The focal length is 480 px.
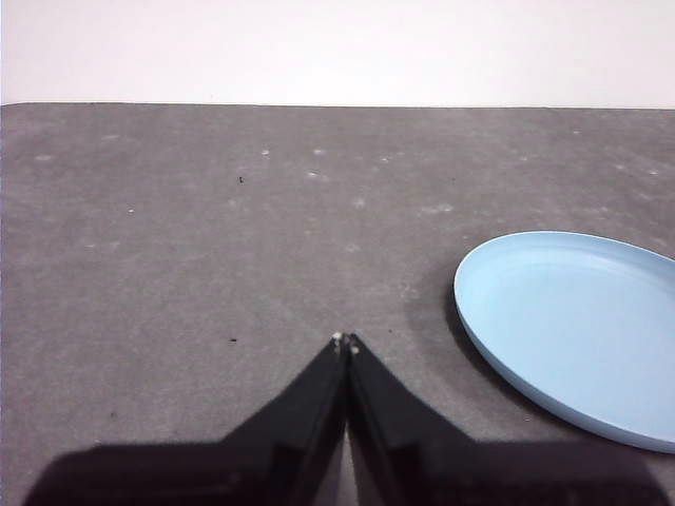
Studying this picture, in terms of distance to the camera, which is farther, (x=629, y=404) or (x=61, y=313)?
(x=61, y=313)

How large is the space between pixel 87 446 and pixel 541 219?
1.386 ft

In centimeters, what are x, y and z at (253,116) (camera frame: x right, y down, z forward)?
(-13.5, -20.2, 70.2)

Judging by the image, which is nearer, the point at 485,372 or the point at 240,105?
the point at 485,372

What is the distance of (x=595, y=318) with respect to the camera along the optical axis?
1.126 feet

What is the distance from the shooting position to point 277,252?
396mm

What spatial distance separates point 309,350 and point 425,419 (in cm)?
22.2

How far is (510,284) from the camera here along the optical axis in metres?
0.373

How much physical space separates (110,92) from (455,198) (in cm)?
53.5

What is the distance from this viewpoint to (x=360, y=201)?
486 millimetres

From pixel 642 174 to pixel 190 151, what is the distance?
555mm

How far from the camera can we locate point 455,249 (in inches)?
16.50

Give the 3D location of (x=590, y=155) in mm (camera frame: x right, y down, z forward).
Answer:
(328, -133, 647)

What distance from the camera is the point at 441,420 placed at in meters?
0.086

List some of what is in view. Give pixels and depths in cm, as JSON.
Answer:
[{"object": "plate", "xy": [575, 328], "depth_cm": 33.3}]

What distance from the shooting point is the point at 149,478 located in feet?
0.173

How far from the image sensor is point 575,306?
354mm

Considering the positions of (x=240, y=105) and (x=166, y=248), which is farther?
(x=240, y=105)
